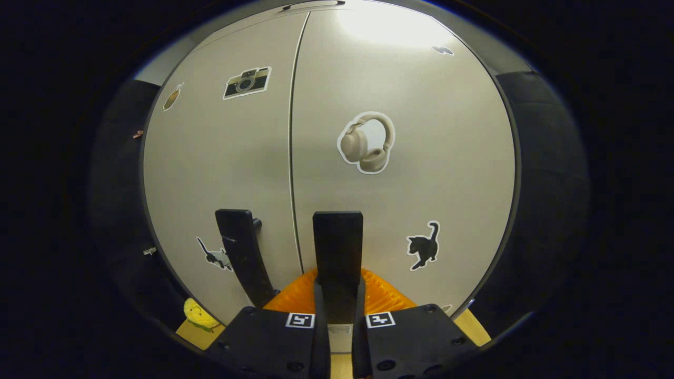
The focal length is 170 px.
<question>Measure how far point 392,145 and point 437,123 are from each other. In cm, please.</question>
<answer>about 5.2 cm</answer>
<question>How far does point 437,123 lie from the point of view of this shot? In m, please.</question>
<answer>about 0.115 m</answer>
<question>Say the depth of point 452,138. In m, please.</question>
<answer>about 0.116 m</answer>
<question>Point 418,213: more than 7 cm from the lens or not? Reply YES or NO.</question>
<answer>YES</answer>
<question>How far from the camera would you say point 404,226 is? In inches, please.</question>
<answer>about 5.2 in</answer>
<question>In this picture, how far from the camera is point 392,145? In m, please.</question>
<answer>about 0.119 m</answer>
